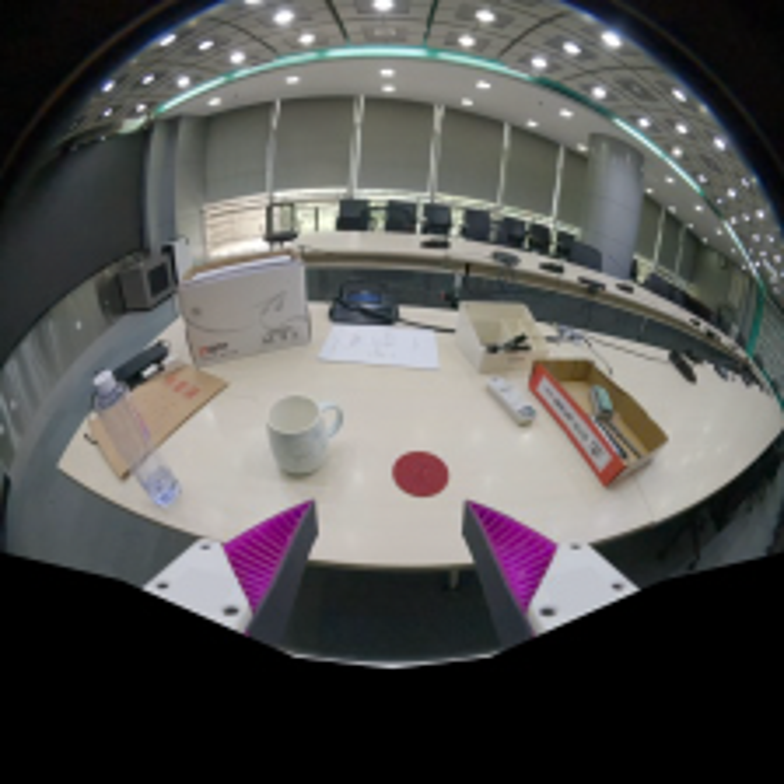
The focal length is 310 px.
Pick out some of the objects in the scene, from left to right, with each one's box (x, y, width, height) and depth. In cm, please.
- brown paper envelope: [88, 364, 140, 116]; 54.5 cm
- white cardboard box: [178, 252, 134, 116]; 62.2 cm
- black office chair: [262, 203, 36, 45]; 410.0 cm
- white mug: [266, 396, 77, 80]; 40.1 cm
- white paper sheet: [318, 326, 120, 45]; 78.4 cm
- black desk phone: [329, 280, 70, 46]; 91.2 cm
- black office chair: [336, 200, 35, 31]; 402.4 cm
- black office chair: [385, 200, 31, 34]; 350.2 cm
- red round coaster: [392, 452, 56, 45]; 47.2 cm
- black office chair: [420, 203, 32, 31]; 460.9 cm
- beige open box: [455, 301, 95, 73]; 76.5 cm
- black office chair: [462, 210, 28, 32]; 462.6 cm
- white power strip: [486, 378, 50, 46]; 62.1 cm
- black office chair: [497, 217, 28, 31]; 486.9 cm
- black office chair: [528, 224, 25, 32]; 501.4 cm
- beige open box: [528, 360, 140, 126]; 53.8 cm
- black office chair: [553, 231, 21, 28]; 514.5 cm
- black office chair: [567, 242, 35, 31]; 299.2 cm

